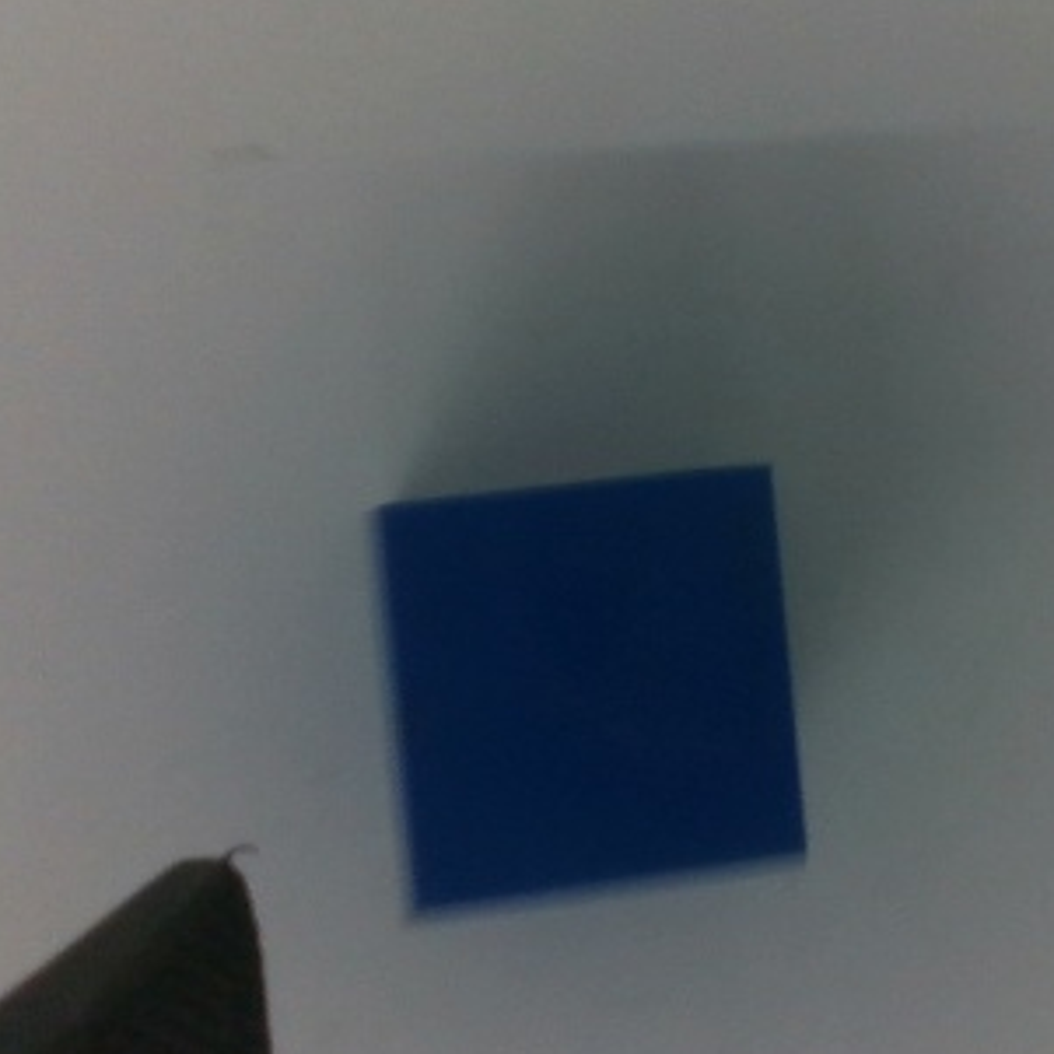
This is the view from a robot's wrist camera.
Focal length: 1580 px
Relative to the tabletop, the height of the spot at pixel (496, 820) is five centimetres.
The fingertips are fourteen centimetres off the tabletop.
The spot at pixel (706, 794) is five centimetres above the tabletop.
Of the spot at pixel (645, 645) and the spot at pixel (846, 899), the spot at pixel (846, 899) is lower.
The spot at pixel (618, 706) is five centimetres above the tabletop.
